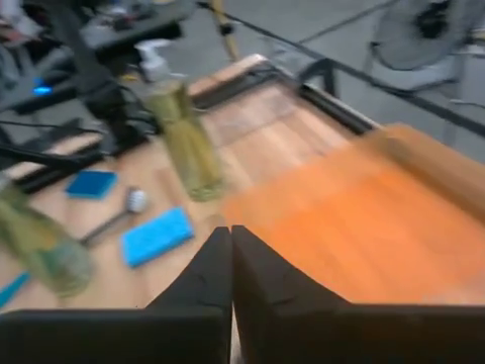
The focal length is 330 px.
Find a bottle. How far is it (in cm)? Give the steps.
Location: (194, 158)
Edge pixels: (144, 42), (210, 198)
Span in pixels = sqrt((210 - 144)^2 + (198 - 42)^2) = 169 px
True span: about 24.7 cm
Distance = focal length * true span / span in pixels = 330 * 24.7 / 169 = 48.2 cm
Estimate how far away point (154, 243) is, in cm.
47.8
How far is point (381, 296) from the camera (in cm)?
33.3
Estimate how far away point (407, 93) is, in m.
1.883
